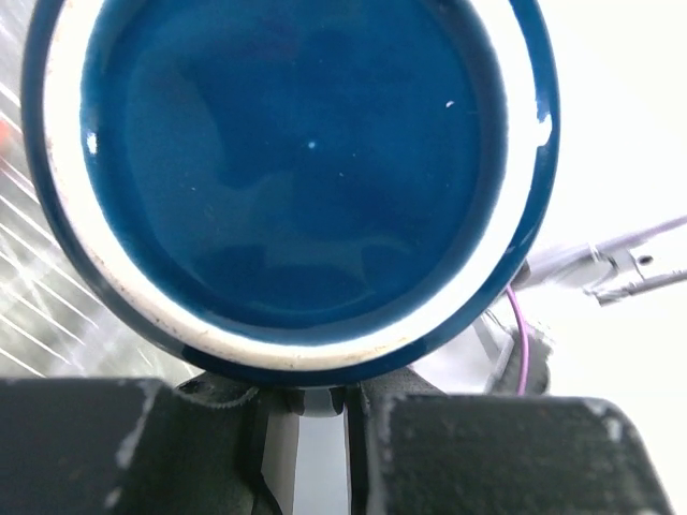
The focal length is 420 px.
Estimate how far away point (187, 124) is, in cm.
7.4
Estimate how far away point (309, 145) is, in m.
0.073
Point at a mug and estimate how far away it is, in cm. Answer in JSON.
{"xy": [296, 188], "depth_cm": 7.4}
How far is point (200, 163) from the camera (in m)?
0.075
